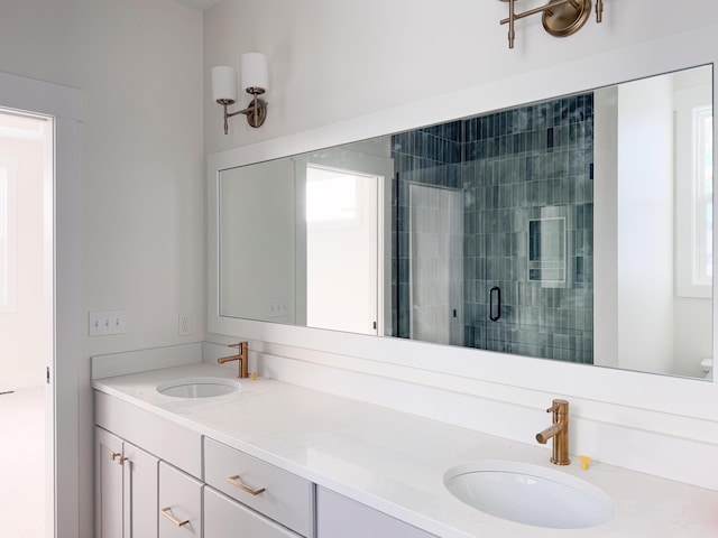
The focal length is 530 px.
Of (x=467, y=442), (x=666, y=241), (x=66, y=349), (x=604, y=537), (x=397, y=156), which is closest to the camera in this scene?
(x=604, y=537)

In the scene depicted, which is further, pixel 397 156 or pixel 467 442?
pixel 397 156

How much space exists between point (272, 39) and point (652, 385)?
201 cm

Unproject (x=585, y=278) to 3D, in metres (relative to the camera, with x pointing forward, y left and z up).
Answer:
(1.41, -0.60, -0.03)

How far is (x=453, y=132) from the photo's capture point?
5.54ft

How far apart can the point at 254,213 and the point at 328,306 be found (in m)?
0.66

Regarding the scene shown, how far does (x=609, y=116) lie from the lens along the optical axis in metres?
1.36

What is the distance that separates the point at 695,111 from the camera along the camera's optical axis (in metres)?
1.23

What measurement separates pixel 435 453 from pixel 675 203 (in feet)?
2.83

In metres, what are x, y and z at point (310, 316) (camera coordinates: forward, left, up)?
(2.20, 0.20, -0.20)

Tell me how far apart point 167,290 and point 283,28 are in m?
1.33

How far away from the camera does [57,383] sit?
224 cm

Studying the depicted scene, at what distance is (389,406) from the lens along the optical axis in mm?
1855

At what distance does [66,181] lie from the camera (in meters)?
2.26

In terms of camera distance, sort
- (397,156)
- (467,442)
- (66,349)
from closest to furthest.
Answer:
(467,442) < (397,156) < (66,349)

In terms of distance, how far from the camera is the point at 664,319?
4.16 ft

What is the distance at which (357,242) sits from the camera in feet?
6.64

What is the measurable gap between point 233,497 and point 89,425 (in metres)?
1.12

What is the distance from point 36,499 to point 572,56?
11.0ft

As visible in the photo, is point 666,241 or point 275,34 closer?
point 666,241

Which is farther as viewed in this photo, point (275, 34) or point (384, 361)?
point (275, 34)

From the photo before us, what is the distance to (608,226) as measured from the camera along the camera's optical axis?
4.48 ft

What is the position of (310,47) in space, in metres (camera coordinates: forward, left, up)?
(2.18, 0.20, 0.91)
